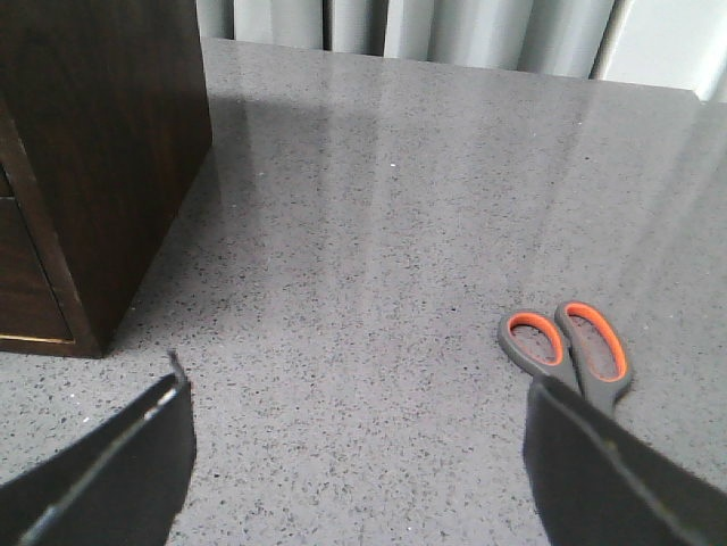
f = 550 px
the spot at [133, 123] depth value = 33.8 centimetres
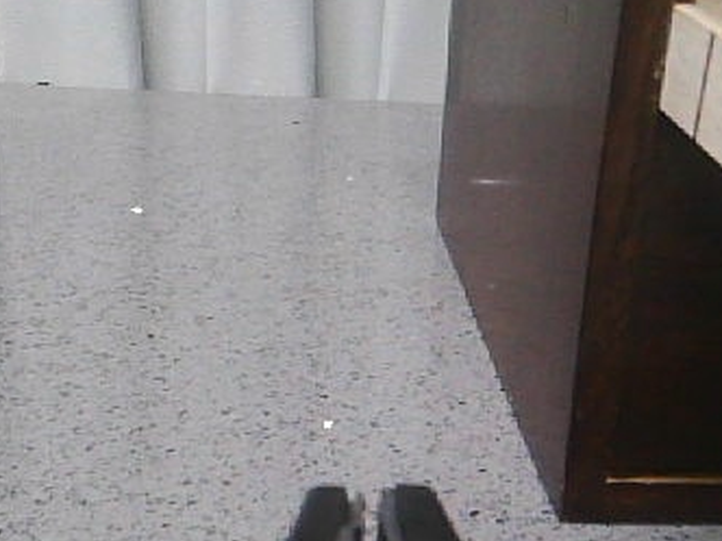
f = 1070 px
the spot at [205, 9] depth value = 73.2 centimetres
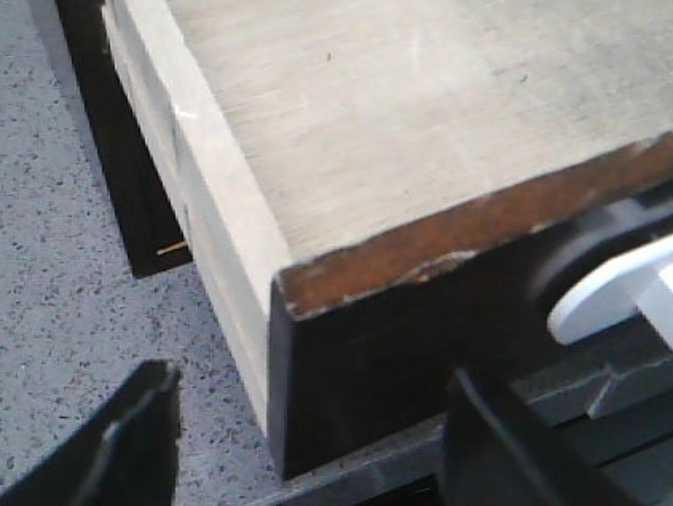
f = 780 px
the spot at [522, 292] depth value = 14.7 centimetres
